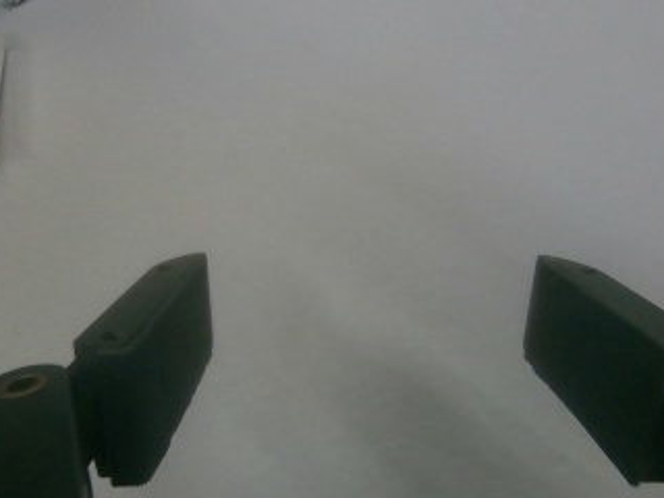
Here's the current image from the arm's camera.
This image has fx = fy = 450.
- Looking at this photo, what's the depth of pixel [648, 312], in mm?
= 75
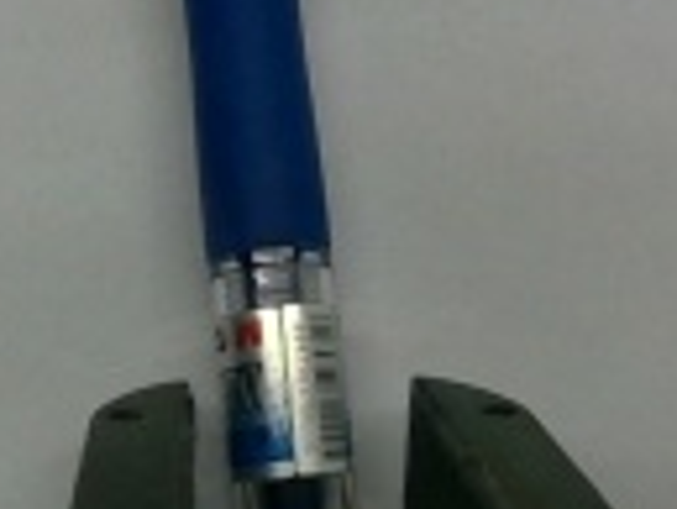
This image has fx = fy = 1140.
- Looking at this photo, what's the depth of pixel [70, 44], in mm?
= 116
